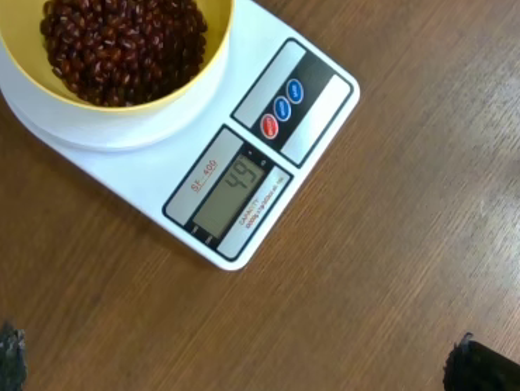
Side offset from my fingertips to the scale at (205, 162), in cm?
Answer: left by 2.2cm
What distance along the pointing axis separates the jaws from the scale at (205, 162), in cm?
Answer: 19.4cm
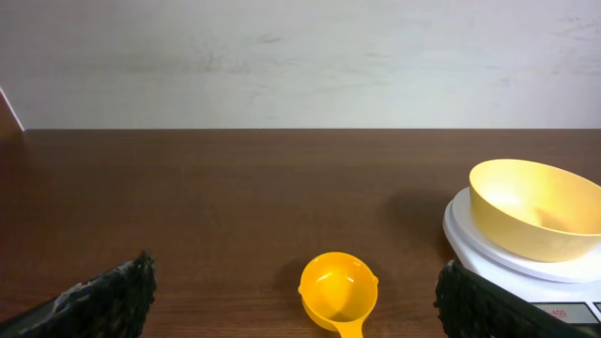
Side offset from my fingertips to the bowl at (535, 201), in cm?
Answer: right by 25.7cm
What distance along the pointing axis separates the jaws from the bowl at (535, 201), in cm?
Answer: 21.1cm
